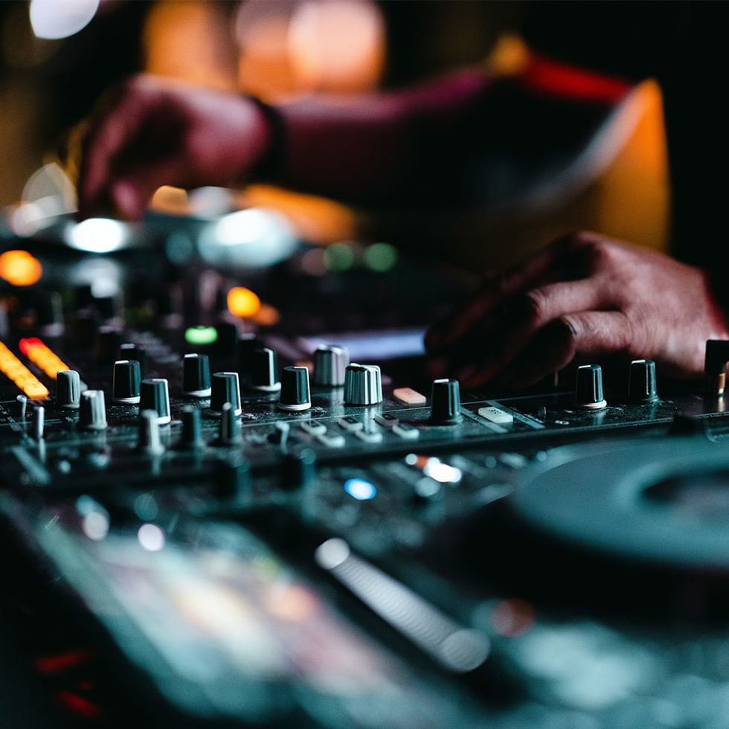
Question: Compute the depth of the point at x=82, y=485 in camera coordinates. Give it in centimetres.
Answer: Around 57.7 centimetres.

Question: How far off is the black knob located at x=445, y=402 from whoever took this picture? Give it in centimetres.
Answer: Around 64.8 centimetres.

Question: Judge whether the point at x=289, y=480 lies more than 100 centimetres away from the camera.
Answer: Nope.

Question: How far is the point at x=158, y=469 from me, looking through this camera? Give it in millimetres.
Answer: Around 592 millimetres.

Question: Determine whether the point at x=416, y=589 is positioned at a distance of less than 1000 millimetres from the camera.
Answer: Yep.

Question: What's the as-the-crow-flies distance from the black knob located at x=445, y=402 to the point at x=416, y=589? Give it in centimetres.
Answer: Around 16.4 centimetres.

